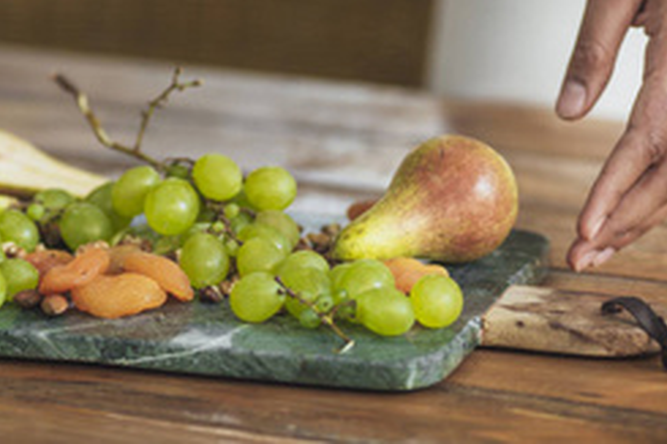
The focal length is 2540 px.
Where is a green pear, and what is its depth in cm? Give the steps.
Position in the image: (439, 205)
Endpoints: (336, 251), (513, 175)
Size in the image = sqrt((513 - 336)^2 + (251 - 175)^2) = 193 px
Actual size ≈ 9.0 cm
Depth = focal length * actual size / size in the image = 2540 * 9.0 / 193 = 118.4 cm
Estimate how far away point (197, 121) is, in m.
1.511
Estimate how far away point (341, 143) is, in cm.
147.5
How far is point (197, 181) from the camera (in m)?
1.202
